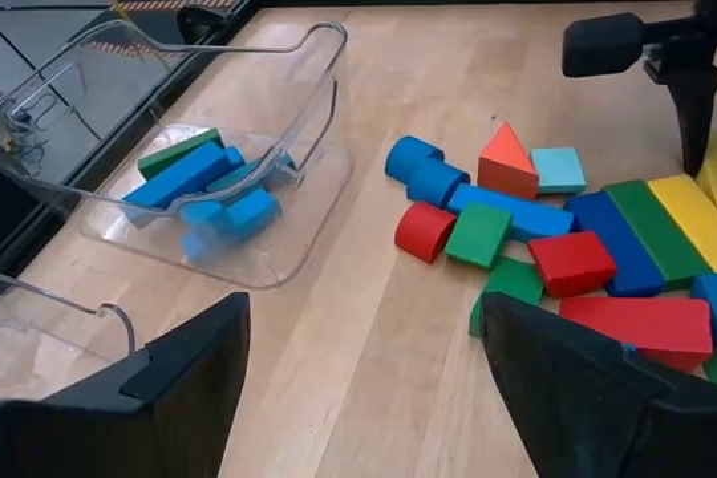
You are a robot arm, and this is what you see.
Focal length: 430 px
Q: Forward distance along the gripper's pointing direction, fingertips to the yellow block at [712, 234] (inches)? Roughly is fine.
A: 5
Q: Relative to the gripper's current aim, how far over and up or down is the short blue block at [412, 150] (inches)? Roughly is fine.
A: right by 2 and up by 0
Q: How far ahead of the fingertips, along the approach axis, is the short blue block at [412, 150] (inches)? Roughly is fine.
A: 9
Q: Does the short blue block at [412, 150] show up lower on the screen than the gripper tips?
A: no
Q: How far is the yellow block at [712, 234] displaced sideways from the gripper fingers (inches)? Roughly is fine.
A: right by 8
